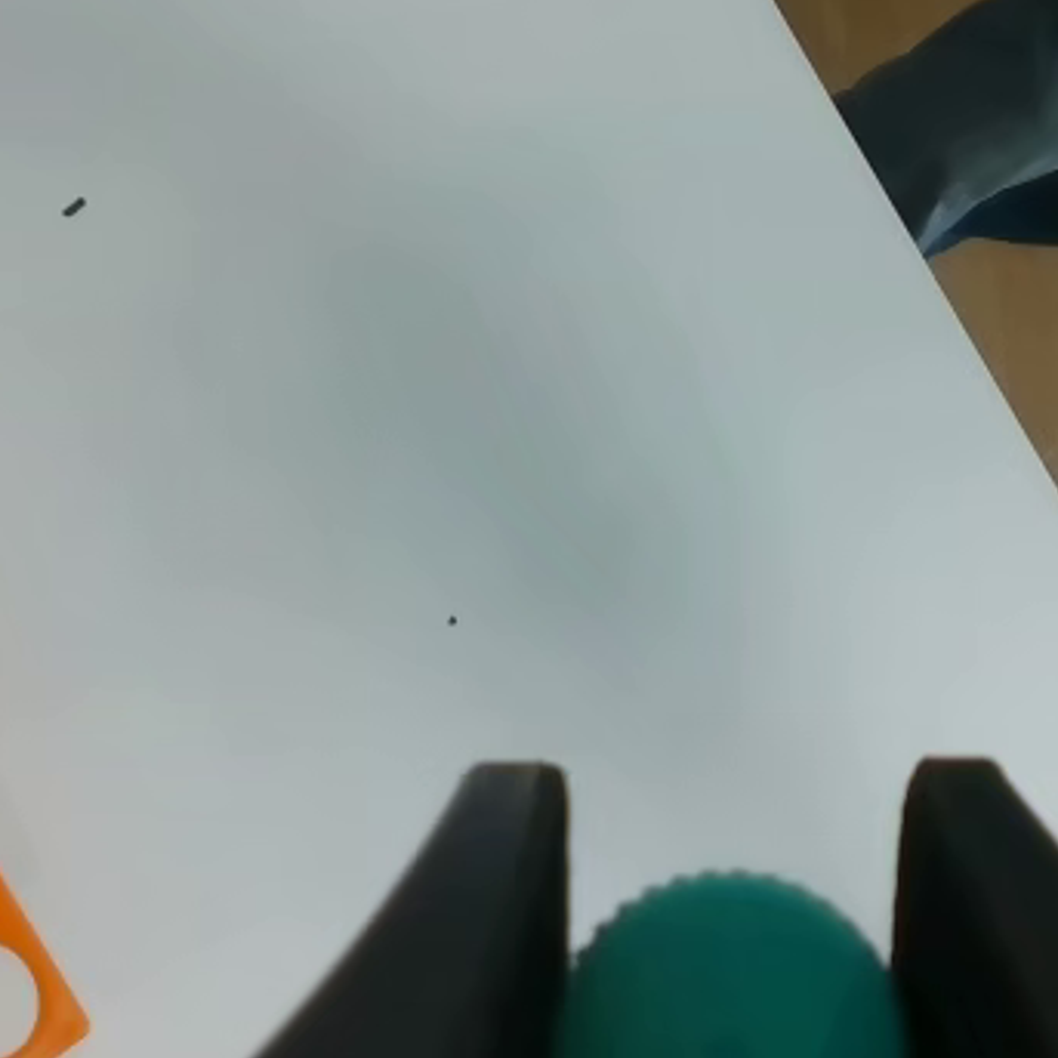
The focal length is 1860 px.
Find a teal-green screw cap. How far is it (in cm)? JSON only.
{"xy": [726, 1041], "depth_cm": 9.2}
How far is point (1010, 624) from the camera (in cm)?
55.8
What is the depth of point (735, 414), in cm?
49.7
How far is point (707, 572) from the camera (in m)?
0.46
